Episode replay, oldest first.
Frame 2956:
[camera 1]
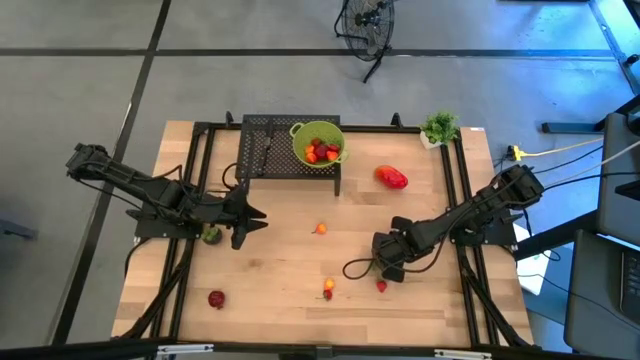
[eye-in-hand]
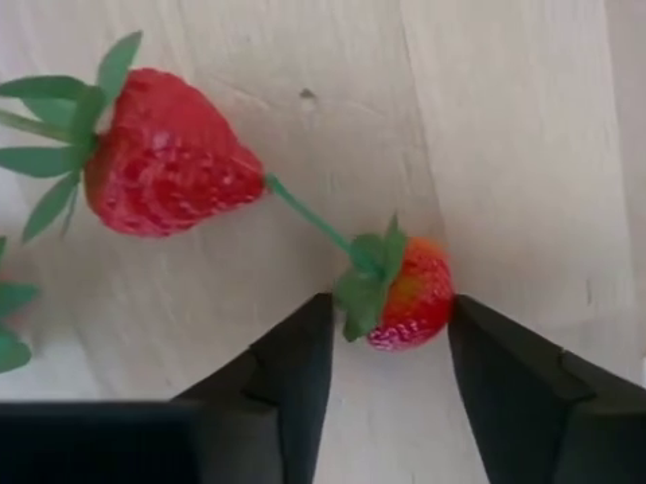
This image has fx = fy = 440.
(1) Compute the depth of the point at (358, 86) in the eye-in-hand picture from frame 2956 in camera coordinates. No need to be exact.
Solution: approx. 10 centimeters
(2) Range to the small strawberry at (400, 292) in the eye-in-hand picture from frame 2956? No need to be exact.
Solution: approx. 10 centimeters
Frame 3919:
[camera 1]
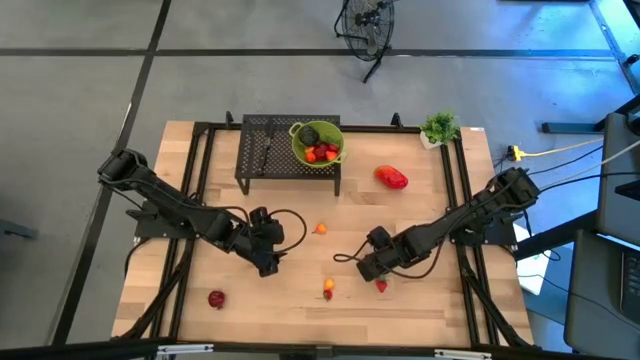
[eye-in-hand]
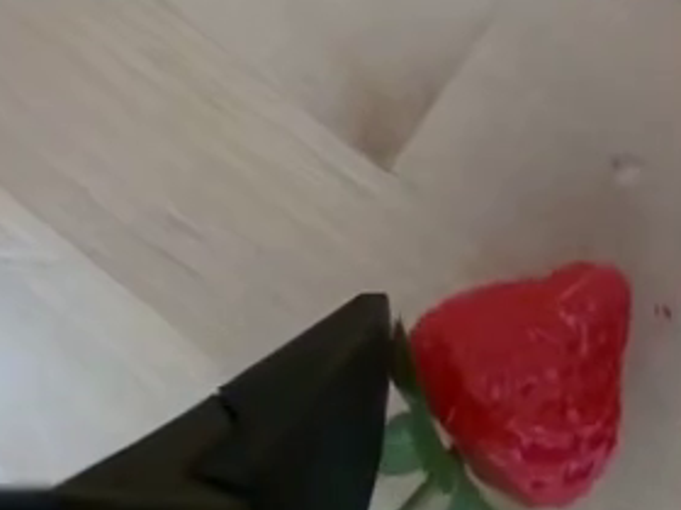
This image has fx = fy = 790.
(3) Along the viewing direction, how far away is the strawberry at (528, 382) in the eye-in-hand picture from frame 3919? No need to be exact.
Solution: approx. 10 centimeters
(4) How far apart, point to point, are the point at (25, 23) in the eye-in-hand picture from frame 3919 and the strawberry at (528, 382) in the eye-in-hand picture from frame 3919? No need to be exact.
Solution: approx. 11 centimeters
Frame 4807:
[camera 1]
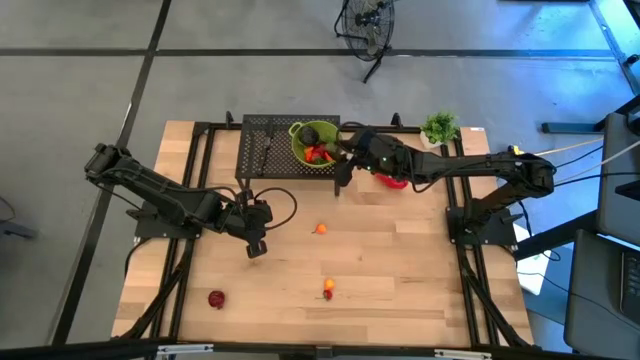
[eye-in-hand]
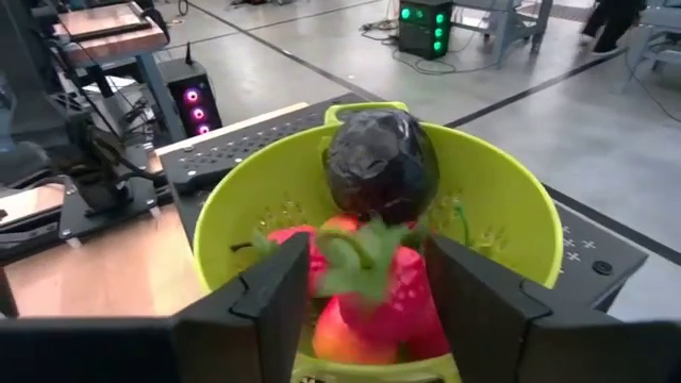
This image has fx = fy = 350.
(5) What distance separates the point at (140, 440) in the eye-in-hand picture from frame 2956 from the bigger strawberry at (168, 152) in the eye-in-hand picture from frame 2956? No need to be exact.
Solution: approx. 5 centimeters
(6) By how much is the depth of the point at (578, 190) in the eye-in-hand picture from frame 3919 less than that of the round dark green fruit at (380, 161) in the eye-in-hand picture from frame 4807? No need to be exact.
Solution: 5 centimeters
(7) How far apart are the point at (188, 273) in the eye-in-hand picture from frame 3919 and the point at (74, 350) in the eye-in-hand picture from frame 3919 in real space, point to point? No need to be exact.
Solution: approx. 3 centimeters
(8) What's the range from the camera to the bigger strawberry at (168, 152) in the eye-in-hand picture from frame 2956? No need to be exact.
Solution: approx. 8 centimeters
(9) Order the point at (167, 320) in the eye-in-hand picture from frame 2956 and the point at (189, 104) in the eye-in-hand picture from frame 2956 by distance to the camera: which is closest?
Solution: the point at (189, 104) in the eye-in-hand picture from frame 2956
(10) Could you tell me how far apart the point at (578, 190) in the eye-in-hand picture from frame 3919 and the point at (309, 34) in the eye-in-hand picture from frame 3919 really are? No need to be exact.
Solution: approx. 5 centimeters
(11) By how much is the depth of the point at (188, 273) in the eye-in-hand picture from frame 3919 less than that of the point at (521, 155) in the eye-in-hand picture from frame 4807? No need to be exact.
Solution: 183 centimeters
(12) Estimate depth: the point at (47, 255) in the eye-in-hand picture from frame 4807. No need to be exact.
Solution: approx. 46 centimeters
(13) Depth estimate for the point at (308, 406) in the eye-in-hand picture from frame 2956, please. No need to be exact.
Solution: approx. 8 centimeters
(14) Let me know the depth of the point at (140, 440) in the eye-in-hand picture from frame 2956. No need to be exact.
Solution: approx. 3 centimeters
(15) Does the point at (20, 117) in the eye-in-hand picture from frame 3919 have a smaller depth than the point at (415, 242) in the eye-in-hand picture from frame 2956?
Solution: no
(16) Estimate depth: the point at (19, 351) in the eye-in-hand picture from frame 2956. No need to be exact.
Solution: approx. 11 centimeters
